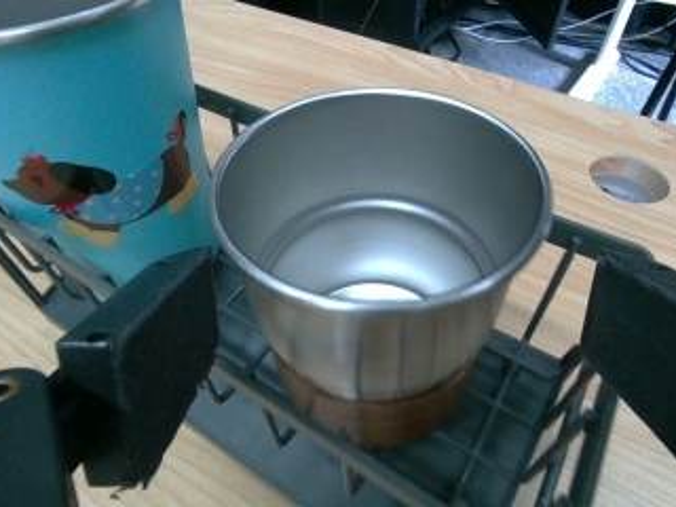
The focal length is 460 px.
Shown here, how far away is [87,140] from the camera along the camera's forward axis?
0.408ft

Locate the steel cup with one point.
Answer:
(383,254)

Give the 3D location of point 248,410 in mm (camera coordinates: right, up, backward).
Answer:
(-36, -63, -186)

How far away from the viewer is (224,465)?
0.190 meters

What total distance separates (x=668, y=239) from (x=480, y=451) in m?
0.194

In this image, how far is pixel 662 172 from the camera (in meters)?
0.303

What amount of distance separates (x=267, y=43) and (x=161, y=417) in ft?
1.451

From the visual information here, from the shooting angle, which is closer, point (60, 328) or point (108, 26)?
point (108, 26)

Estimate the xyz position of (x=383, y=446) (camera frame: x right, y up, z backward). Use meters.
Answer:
(0.016, -0.067, -0.157)

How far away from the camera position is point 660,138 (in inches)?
12.91

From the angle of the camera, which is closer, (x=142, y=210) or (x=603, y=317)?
(x=603, y=317)

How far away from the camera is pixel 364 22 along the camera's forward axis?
59.35 inches

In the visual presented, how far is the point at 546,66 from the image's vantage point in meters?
1.623

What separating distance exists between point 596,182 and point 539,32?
4.732ft

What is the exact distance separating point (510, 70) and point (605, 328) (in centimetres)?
176.2

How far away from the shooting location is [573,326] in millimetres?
227

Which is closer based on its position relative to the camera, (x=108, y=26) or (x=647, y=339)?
(x=647, y=339)

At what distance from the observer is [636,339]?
0.074m

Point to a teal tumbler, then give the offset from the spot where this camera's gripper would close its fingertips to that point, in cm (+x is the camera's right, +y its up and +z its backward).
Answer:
(66,117), offset (-8.1, 4.1, -0.5)
